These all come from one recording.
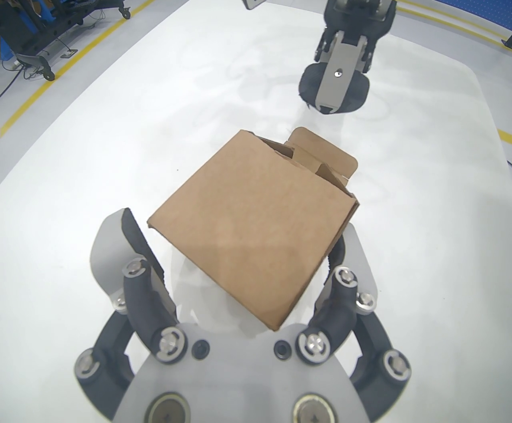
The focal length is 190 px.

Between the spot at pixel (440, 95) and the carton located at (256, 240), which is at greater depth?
spot at pixel (440, 95)
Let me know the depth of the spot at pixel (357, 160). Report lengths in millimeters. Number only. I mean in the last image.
214
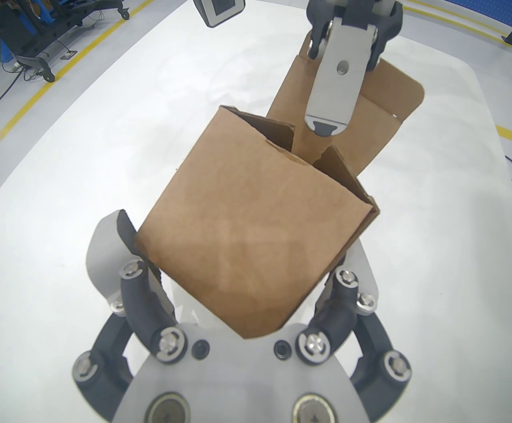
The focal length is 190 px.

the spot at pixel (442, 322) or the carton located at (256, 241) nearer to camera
carton located at (256, 241)
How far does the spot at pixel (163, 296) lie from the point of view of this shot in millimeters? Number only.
77
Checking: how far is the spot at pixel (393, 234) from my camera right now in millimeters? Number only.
181
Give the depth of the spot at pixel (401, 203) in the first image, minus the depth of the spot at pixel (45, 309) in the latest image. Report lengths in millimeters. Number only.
44
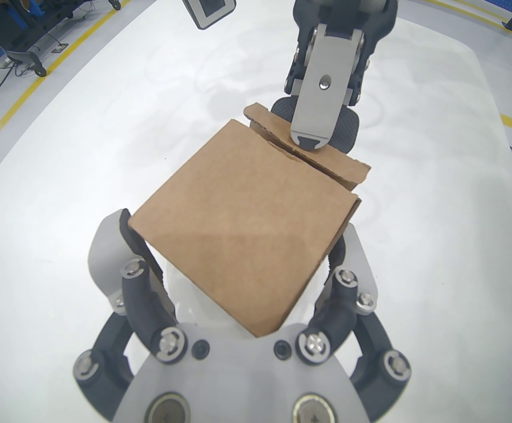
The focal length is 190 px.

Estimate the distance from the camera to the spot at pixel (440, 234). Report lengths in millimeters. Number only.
172
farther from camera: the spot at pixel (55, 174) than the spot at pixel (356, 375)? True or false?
true
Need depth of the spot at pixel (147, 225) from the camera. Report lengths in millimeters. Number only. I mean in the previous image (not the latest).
91
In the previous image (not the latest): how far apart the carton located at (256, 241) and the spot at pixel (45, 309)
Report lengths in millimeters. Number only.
201
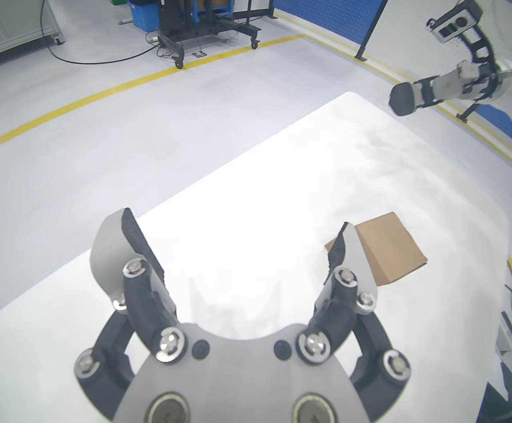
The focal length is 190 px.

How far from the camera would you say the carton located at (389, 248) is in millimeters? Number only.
251
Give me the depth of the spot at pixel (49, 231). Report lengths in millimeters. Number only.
855
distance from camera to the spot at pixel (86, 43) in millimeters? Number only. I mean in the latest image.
1734
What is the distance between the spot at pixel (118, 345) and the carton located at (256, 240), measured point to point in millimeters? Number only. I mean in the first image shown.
71
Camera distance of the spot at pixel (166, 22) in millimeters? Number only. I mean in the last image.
1557
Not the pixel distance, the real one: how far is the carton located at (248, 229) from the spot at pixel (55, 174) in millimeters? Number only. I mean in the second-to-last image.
229
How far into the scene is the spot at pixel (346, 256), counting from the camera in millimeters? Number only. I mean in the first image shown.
92
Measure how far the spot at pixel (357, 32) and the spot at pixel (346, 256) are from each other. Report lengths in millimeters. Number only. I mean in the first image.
154
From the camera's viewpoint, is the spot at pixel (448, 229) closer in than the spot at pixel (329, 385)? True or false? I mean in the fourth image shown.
false
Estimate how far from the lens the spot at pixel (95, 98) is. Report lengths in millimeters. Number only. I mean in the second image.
250
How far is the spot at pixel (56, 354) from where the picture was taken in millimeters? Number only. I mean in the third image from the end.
137
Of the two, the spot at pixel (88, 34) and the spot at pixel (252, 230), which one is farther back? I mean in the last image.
spot at pixel (88, 34)
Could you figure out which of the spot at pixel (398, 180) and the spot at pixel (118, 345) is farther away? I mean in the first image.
spot at pixel (398, 180)
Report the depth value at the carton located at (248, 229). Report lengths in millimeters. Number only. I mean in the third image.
92
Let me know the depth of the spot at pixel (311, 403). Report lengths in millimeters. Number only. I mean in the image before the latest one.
45
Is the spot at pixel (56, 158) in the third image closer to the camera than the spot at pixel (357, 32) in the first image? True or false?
false
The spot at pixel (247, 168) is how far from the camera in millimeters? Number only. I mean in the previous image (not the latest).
104
